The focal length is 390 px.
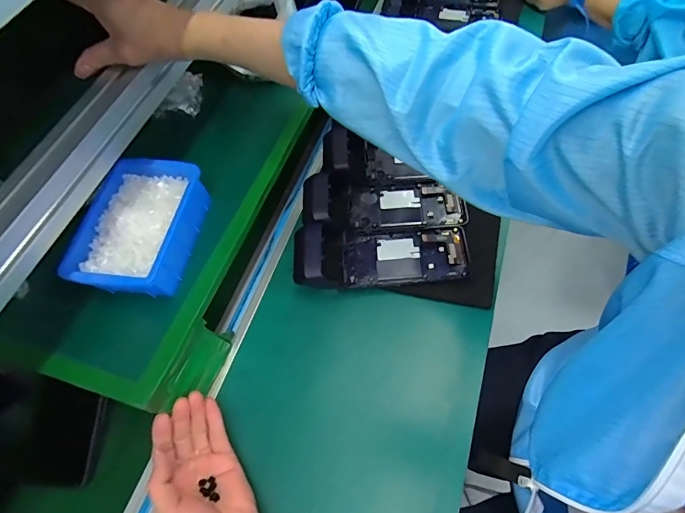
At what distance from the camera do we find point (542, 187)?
0.978ft

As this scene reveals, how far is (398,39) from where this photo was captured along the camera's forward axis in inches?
13.84

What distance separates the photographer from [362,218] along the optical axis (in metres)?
0.55

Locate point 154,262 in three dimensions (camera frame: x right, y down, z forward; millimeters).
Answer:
(-178, 6, 396)

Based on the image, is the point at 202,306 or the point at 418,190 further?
the point at 418,190

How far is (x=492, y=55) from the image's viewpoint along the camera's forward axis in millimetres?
300

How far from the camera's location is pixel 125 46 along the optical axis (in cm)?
40.1

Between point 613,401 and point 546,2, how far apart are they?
0.75 meters

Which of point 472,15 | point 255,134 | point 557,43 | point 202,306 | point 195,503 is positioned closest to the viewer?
point 557,43

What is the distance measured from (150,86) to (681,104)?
1.616 ft

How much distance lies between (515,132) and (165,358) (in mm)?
388

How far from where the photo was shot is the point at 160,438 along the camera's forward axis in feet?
1.41

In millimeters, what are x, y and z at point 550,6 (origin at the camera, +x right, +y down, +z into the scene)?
(393, -472, 698)

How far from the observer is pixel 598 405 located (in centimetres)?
28.3

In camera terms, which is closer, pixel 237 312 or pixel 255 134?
pixel 237 312

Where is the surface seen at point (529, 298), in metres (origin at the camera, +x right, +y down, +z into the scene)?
(0.633, 0.141, 1.260)

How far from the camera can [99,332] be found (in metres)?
0.43

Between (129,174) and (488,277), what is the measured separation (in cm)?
44.1

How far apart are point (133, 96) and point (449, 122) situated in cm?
34.5

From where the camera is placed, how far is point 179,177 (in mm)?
453

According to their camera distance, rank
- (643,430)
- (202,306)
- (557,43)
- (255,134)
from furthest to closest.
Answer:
(255,134)
(202,306)
(557,43)
(643,430)

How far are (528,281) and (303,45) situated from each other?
3.678ft
